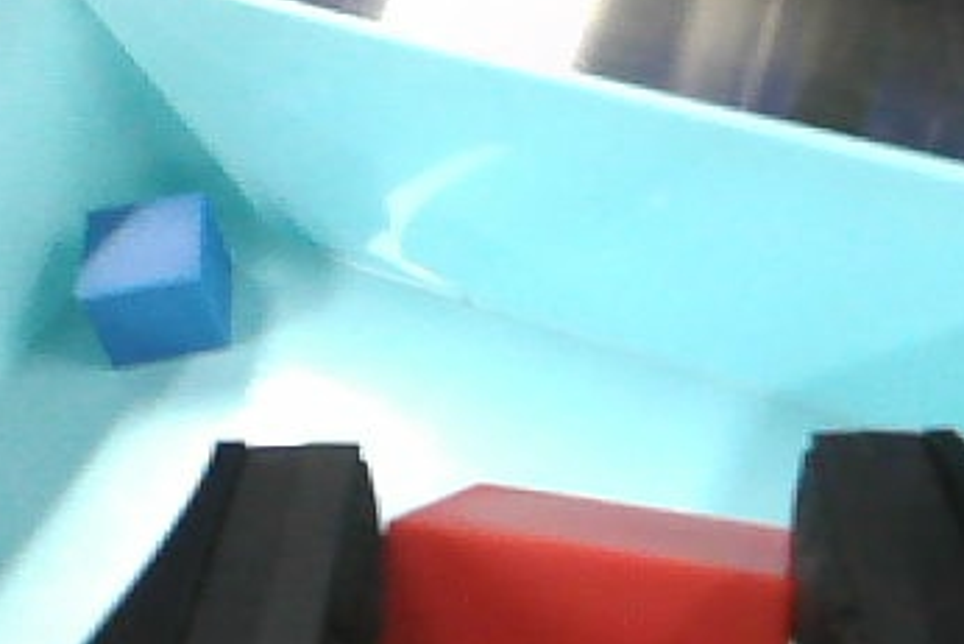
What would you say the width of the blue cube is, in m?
around 0.05 meters
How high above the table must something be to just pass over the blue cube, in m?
around 0.04 meters
